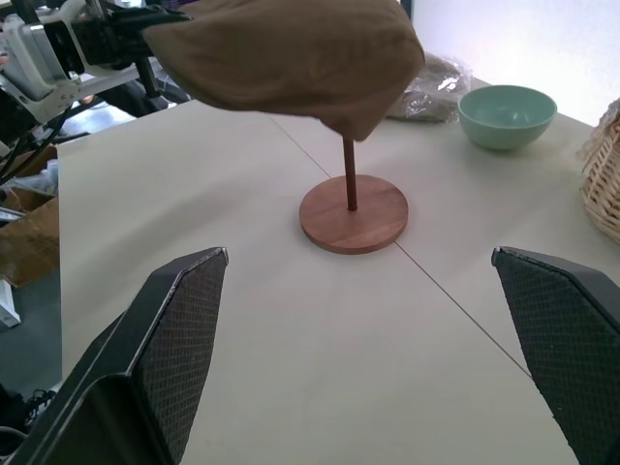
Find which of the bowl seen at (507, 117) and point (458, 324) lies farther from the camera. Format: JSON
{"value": "bowl seen at (507, 117)"}
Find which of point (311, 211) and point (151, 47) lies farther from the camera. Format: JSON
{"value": "point (311, 211)"}
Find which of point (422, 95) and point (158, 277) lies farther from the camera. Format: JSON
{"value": "point (422, 95)"}
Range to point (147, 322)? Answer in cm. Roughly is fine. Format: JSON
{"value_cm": 6}
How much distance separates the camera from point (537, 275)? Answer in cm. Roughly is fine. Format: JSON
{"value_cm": 8}
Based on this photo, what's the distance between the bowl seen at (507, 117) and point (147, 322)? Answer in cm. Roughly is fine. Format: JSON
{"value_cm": 67}
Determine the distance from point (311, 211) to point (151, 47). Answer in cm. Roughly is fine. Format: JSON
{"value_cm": 27}
